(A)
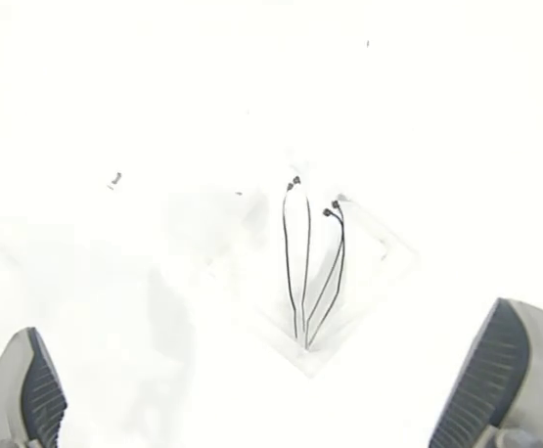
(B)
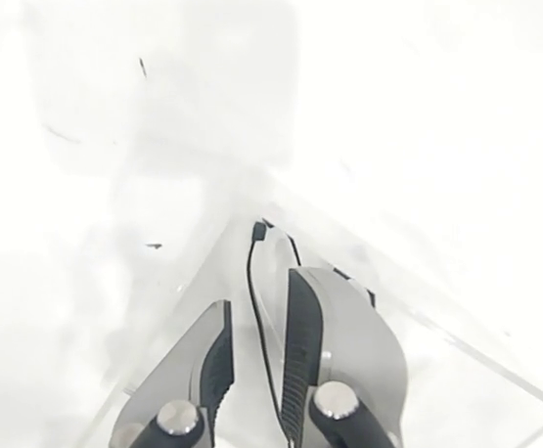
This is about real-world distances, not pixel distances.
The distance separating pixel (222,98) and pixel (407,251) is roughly 7 cm.
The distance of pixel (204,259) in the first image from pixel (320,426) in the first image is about 14 cm.
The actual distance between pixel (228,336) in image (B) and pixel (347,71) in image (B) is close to 7 cm.
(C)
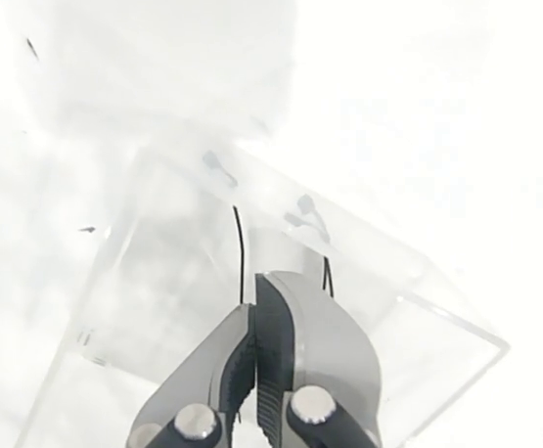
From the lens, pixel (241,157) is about 12 cm away.
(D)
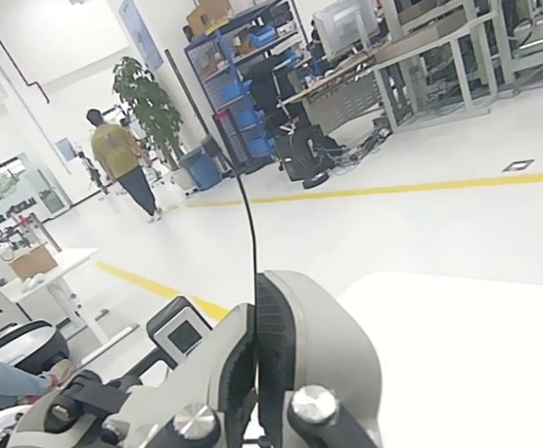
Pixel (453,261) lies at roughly 198 cm from the camera.
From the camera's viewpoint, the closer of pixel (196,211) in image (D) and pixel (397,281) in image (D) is pixel (397,281) in image (D).
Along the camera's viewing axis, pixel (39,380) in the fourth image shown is 223 cm out.
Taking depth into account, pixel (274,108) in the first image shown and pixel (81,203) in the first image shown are 13 cm apart.
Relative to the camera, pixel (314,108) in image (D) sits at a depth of 441 cm.
